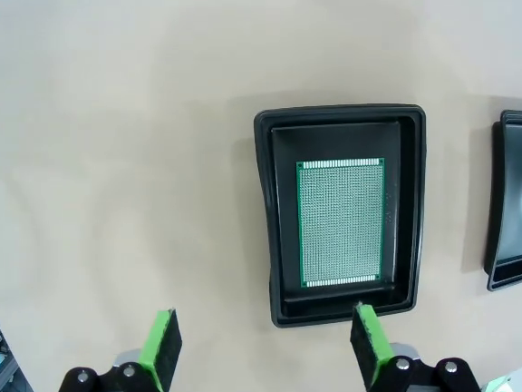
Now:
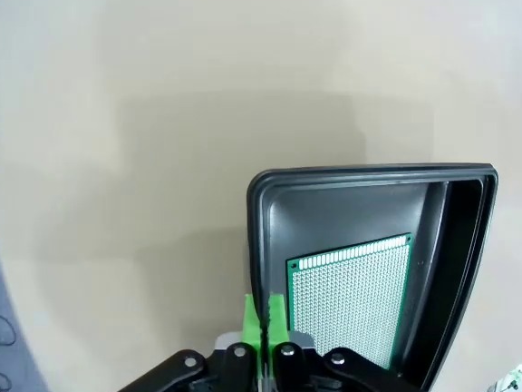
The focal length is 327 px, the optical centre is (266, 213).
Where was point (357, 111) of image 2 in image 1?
[99, 160]
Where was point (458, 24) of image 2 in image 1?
[197, 50]
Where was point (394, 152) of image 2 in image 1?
[134, 184]
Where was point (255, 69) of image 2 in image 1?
[41, 149]
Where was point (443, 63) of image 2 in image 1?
[176, 97]
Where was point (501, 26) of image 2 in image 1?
[278, 21]
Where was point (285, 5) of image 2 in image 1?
[50, 104]
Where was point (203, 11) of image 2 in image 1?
[17, 121]
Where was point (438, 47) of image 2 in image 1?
[168, 85]
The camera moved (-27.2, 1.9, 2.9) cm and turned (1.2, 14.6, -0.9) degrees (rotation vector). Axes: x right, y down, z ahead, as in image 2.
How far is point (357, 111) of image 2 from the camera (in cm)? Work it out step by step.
In image 1: (99, 160)
Lens distortion: too large to triangulate
Estimated depth ≈ 19.4 cm
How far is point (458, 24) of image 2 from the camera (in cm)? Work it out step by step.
In image 1: (197, 50)
Lens distortion: too large to triangulate
Estimated depth ≈ 19.9 cm
